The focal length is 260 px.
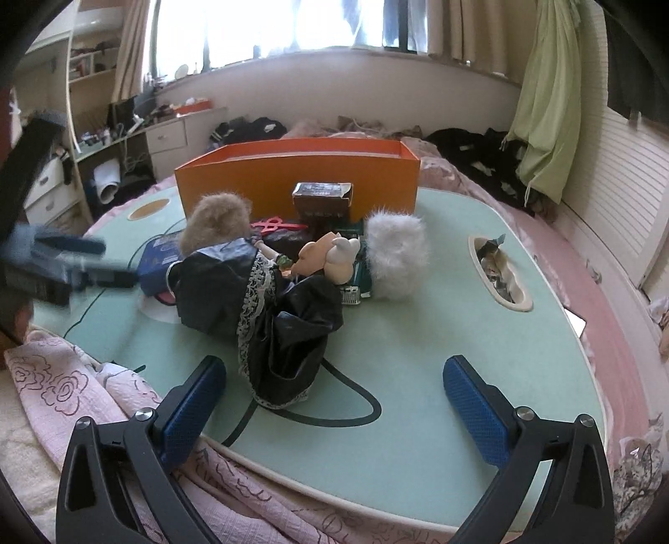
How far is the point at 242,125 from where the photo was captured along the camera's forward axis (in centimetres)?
123.9

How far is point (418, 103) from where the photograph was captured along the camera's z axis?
1.055m

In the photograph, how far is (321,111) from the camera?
1200 mm

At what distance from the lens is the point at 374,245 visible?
142 millimetres

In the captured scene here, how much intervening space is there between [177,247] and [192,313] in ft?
0.289

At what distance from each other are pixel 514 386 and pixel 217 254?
162 millimetres

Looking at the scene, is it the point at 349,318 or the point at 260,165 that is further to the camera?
the point at 260,165

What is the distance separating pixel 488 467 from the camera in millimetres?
73

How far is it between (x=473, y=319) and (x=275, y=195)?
0.633ft

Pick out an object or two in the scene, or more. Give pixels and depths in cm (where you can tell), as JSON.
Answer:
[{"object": "window", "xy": [292, 25]}, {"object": "black-dressed doll", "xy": [267, 293], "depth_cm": 10.7}]

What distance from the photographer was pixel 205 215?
140mm

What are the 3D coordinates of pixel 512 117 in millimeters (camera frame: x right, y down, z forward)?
(957, -900, 914)

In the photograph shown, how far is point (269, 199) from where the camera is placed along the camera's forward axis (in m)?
0.228

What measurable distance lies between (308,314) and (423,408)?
0.216ft

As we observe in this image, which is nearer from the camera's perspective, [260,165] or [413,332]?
[413,332]

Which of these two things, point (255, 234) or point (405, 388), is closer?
point (405, 388)

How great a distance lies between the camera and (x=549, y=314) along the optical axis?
0.461 ft

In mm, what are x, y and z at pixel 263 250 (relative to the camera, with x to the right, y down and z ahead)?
(-43, -21, 152)
